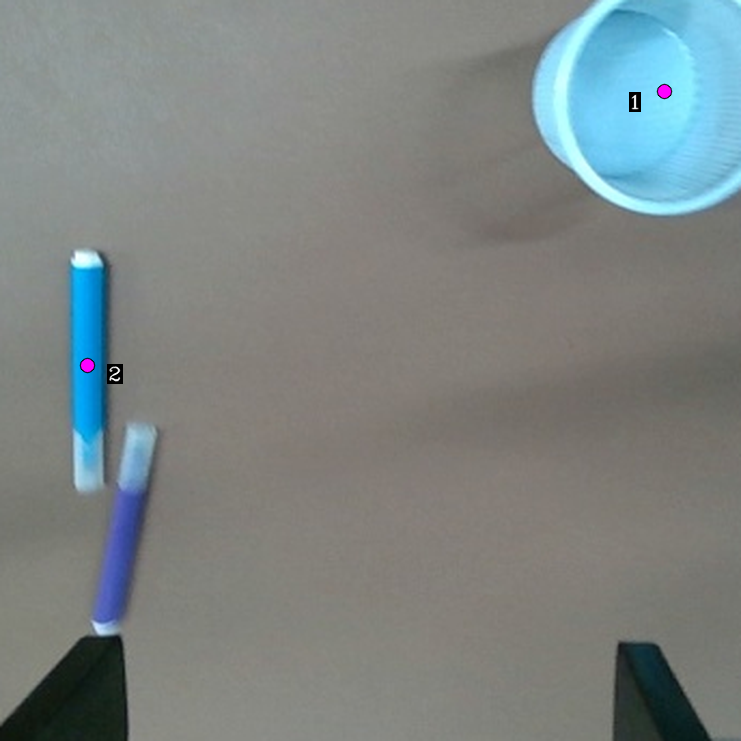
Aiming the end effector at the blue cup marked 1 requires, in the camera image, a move up.
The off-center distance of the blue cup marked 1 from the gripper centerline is 0.126 m right.
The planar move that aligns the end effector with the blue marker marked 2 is 0.172 m left and 0.022 m up.
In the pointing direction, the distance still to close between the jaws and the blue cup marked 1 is 0.261 m.
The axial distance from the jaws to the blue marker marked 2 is 0.287 m.
